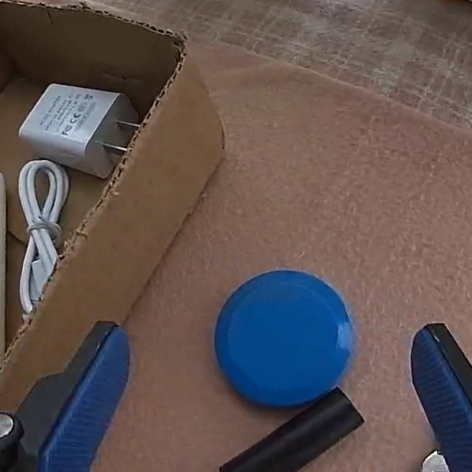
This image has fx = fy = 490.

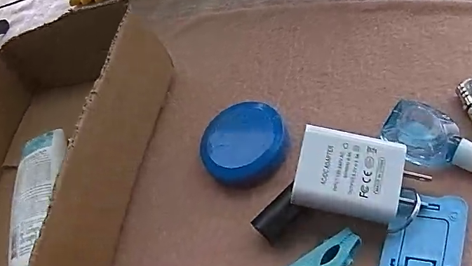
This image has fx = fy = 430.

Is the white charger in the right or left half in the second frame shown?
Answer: right
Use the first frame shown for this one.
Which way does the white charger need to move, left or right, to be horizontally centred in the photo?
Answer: right
